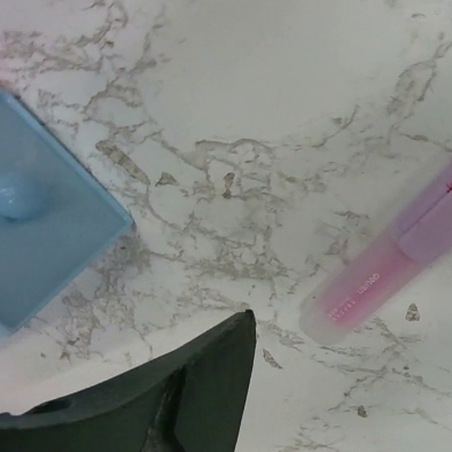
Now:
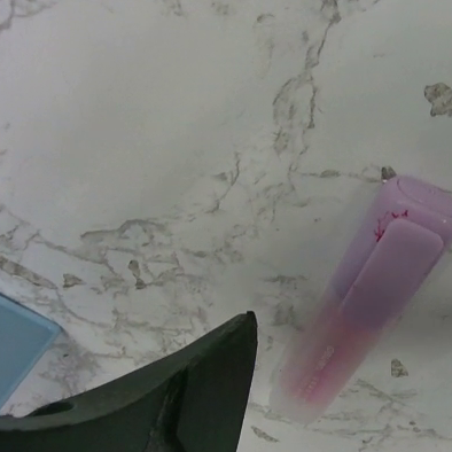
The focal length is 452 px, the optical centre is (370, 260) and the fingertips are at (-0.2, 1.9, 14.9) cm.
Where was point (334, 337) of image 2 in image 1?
[383, 266]
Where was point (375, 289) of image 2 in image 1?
[432, 231]
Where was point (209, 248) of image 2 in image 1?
[300, 176]
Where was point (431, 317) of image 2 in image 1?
out of view
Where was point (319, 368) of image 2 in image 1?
[359, 292]
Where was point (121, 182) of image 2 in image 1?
[254, 106]
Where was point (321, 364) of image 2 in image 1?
[363, 288]
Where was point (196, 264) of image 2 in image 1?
[284, 187]
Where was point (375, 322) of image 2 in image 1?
[422, 258]
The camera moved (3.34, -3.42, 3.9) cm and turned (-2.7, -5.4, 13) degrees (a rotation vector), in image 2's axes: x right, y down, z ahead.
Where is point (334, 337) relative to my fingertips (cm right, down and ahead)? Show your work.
In image 1: (383, 266)
Lens distortion: small
With the camera's turn undone = (383, 266) rotated by (2.7, 5.4, -13) degrees = (424, 237)
Disparity in y = 237 - 337 = -100 px
Pixels from centre = 237 - 260 = -23 px
Depth = (focal length * move down - pixels from centre * move ahead) / disparity = (452 * (-3.42) - (-23) * 3.9) / (-100) = (-1545.84 - (-89.7)) / (-100) = -1456.14 / (-100) = 14.6 cm
Right of the camera = (x - centre x) * depth / focal length = (334 - 370) * 14.6 / 452 = -1.2 cm
Down from the camera = (y - centre y) * depth / focal length = (337 - 260) * 14.6 / 452 = 2.5 cm
From the fingertips = (right, down, depth) - fingertips = (-1.2, 2.5, 14.6) - (-0.2, 1.9, 14.9) = (-1.0, 0.6, -0.3) cm
Between the fingers? yes
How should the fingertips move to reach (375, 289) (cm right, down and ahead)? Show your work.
In image 1: (432, 231)
Lens distortion: small
With the camera's turn undone = (432, 231) rotated by (2.7, 5.4, -13) degrees = (465, 191)
Disparity in y = 191 - 289 = -98 px
Pixels from centre = 191 - 260 = -69 px
Depth = (focal length * move down - pixels from centre * move ahead) / disparity = (452 * (-3.42) - (-69) * 3.9) / (-98) = (-1545.84 - (-269.1)) / (-98) = -1276.74 / (-98) = 13.0 cm
Right of the camera = (x - centre x) * depth / focal length = (375 - 370) * 13.0 / 452 = 0.1 cm
Down from the camera = (y - centre y) * depth / focal length = (289 - 260) * 13.0 / 452 = 0.8 cm
From the fingertips = (right, down, depth) - fingertips = (0.1, 0.8, 13.0) - (-0.2, 1.9, 14.9) = (0.3, -1.1, -1.9) cm
Between the fingers? no
